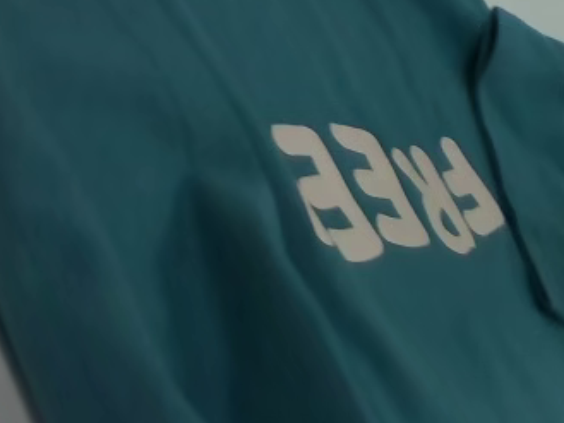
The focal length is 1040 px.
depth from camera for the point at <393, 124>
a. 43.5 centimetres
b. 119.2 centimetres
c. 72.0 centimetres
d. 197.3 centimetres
a. 43.5 centimetres

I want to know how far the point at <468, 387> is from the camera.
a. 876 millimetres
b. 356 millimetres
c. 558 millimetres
b. 356 millimetres

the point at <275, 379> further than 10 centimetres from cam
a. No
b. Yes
b. Yes

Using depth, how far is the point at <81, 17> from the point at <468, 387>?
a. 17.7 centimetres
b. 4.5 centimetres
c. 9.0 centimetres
a. 17.7 centimetres

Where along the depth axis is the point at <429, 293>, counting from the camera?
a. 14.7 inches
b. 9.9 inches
a. 14.7 inches

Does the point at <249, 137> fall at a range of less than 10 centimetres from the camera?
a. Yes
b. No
b. No

